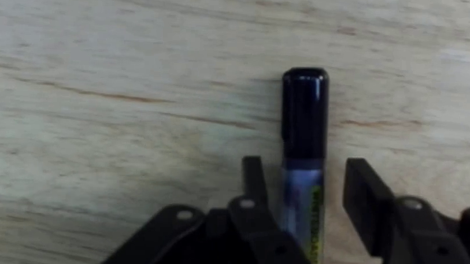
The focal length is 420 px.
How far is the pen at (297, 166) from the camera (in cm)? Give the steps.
True size: about 1.6 cm
Edges: (282, 166), (324, 168)
Size in pixels = sqrt((324 - 282)^2 + (168 - 166)^2) = 42 px
Distance from the camera = focal length * true size / size in pixels = 420 * 1.6 / 42 = 16.0 cm
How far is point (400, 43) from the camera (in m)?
0.17
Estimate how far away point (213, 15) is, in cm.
17.3
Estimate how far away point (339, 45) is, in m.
0.17
